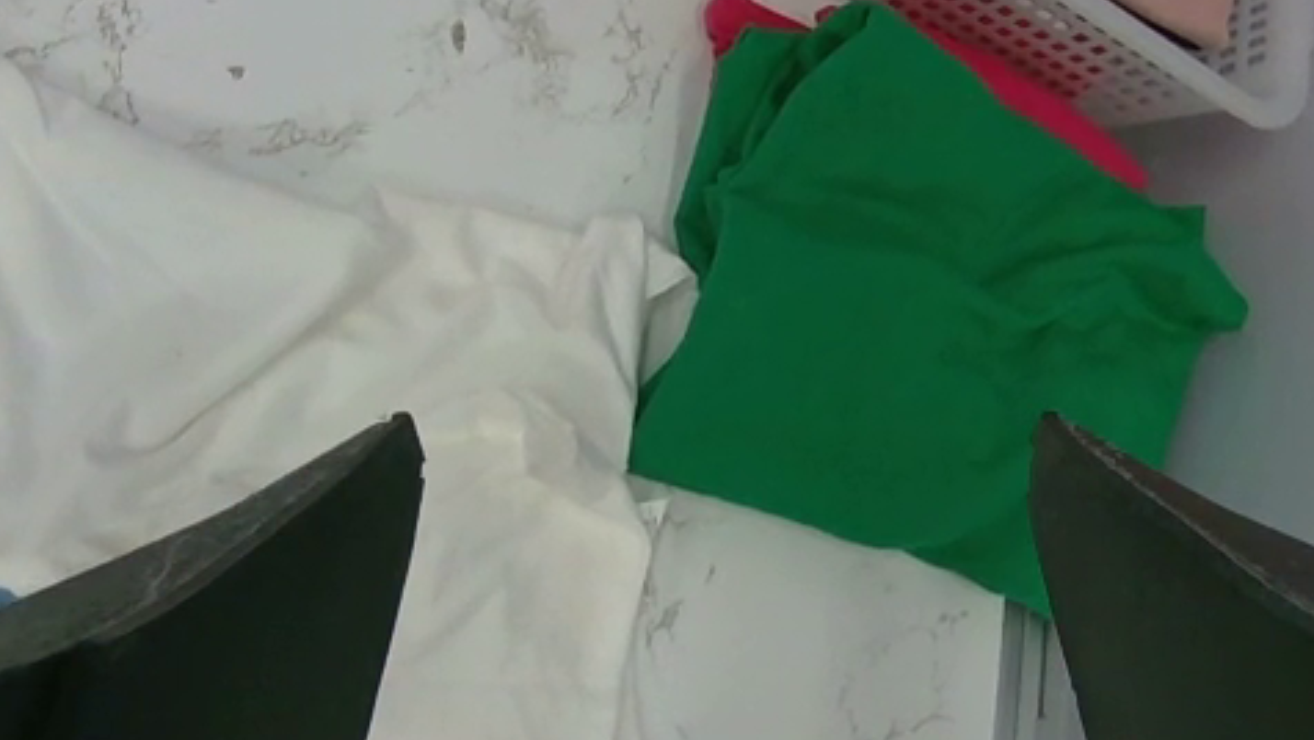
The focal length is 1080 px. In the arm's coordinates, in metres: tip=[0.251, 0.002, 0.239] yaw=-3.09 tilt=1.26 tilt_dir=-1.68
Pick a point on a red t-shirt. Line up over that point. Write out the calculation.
Red t-shirt: pixel (735, 17)
Where the gripper would land: (410, 586)
Gap right in the image ≈ 0.108 m
Gap up in the image ≈ 0.234 m
Image right, in the arm's axes = (cos(yaw), sin(yaw)) = (cos(-3.09), sin(-3.09)) = (-0.999, -0.052)
Image up, in the arm's axes = (-sin(yaw), cos(yaw)) = (0.052, -0.999)
Move = gap right * image right + gap up * image up = 0.108 * (-0.999, -0.052) + 0.234 * (0.052, -0.999) = (-0.096, -0.239) m
Target = tip + move = (0.251, 0.002) + (-0.096, -0.239) = (0.155, -0.237) m
Distance to move = sqrt((-0.096)^2 + (-0.239)^2) = 0.258 m
Lined up before the move (within 0.02 m)? 0.258 >= 0.02, so no
